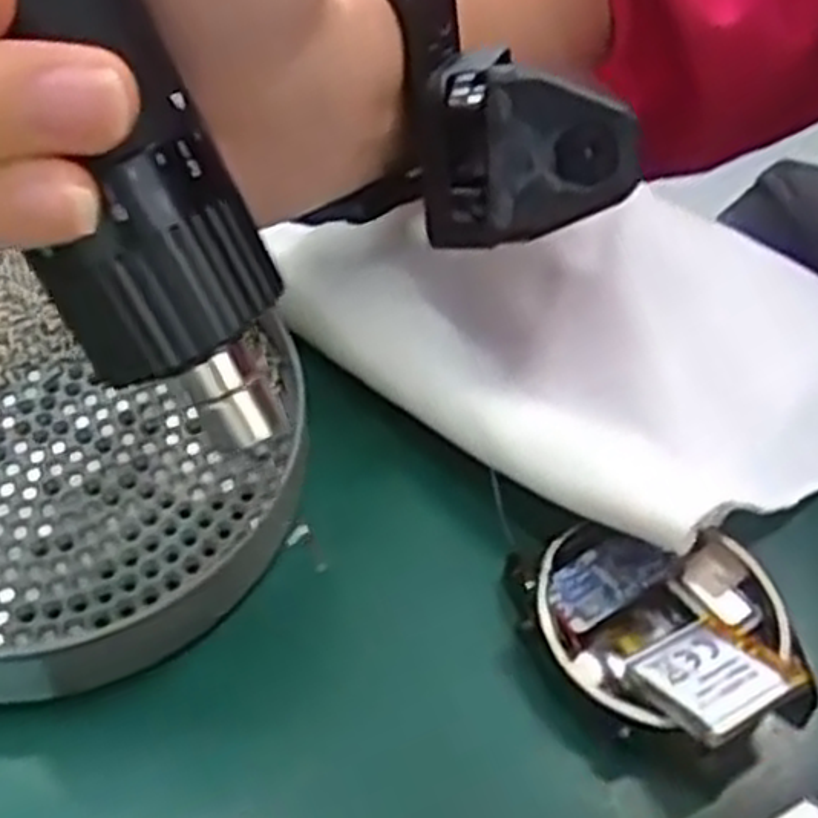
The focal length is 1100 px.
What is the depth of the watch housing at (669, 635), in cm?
20.1
